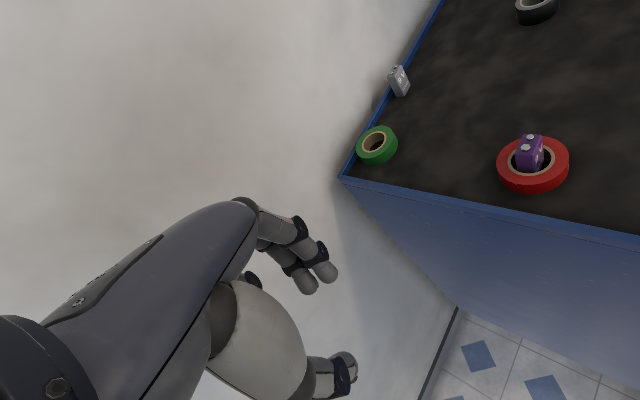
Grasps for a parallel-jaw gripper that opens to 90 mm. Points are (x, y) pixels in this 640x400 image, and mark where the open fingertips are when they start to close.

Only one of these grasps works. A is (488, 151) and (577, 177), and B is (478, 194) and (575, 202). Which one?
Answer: A

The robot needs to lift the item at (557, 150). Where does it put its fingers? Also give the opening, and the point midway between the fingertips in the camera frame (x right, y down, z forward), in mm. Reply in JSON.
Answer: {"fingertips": [[485, 168], [583, 154]], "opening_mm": 84, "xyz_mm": [220, -40, 312]}

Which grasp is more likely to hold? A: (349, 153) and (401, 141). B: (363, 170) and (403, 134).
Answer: B

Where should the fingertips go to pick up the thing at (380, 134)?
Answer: [[362, 167], [394, 129]]

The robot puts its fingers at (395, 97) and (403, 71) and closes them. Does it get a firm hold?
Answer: Yes

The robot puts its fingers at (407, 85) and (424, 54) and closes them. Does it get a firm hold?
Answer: No

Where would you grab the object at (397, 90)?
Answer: [[391, 100], [411, 66]]

